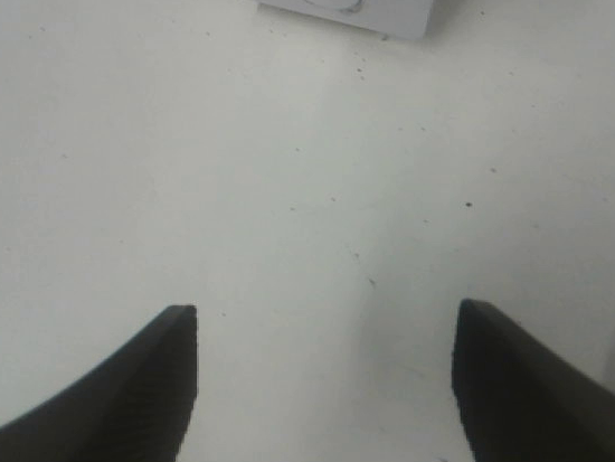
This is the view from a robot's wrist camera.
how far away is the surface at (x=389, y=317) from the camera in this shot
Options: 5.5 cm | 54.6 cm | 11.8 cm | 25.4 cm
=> 25.4 cm
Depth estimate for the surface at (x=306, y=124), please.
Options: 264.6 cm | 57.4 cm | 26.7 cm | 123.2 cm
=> 26.7 cm
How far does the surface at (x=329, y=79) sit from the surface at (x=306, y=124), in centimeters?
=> 2.5 cm
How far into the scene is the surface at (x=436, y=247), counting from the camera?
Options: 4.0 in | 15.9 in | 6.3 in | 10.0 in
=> 10.0 in
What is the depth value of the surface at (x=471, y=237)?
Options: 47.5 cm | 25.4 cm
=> 25.4 cm
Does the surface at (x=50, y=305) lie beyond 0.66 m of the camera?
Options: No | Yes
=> No
